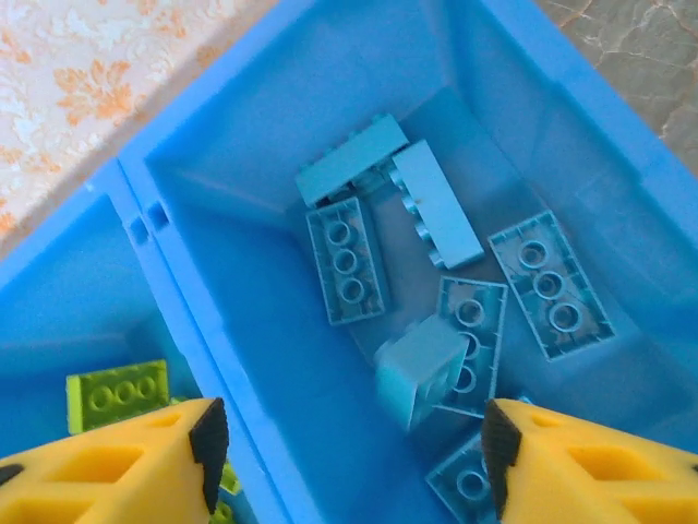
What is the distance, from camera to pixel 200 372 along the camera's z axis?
0.15 m

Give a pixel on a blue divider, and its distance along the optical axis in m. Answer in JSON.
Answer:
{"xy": [185, 317], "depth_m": 0.157}

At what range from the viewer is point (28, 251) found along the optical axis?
0.19 m

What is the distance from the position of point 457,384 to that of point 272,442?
104mm

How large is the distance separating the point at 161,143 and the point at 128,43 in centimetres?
16.5

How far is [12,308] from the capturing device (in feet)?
0.69

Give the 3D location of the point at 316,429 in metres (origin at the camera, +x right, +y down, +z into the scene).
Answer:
(-0.014, 0.064, 0.160)

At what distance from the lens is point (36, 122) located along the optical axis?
288mm

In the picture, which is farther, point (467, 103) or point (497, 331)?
point (467, 103)

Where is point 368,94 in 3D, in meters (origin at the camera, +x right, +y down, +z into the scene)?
(0.007, -0.082, 0.213)

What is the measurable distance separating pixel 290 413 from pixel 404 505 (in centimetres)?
7.0

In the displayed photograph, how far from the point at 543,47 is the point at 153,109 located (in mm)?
303

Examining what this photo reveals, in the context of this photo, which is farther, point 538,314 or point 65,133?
point 65,133

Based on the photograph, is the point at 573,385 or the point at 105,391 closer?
the point at 573,385

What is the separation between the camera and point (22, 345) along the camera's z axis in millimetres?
238

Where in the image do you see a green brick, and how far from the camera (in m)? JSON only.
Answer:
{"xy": [115, 395], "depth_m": 0.252}

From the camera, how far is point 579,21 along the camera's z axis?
0.23 meters

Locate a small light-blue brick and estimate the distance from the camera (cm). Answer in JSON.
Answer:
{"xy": [421, 372], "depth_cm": 18.9}

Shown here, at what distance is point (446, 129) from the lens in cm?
24.0

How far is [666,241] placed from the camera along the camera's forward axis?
0.404 ft
